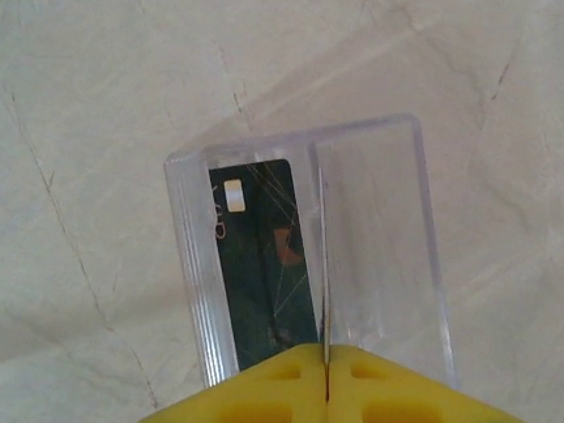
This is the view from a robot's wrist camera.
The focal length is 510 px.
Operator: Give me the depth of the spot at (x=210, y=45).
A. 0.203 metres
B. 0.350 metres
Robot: A.
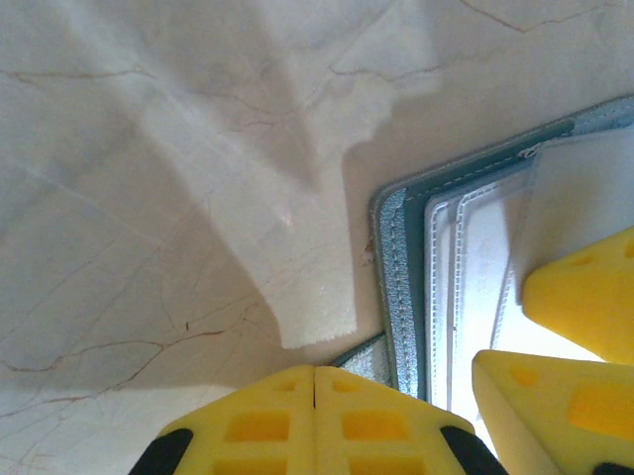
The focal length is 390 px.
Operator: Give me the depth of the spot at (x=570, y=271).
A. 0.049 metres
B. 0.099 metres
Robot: B.
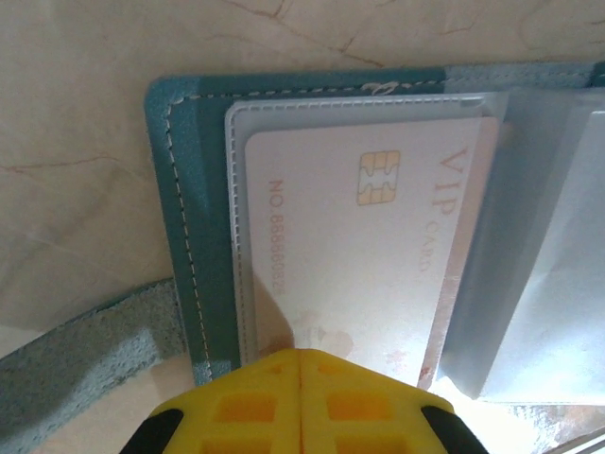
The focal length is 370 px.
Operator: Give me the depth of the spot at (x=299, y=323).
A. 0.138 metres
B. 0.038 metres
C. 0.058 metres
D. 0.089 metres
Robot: D.
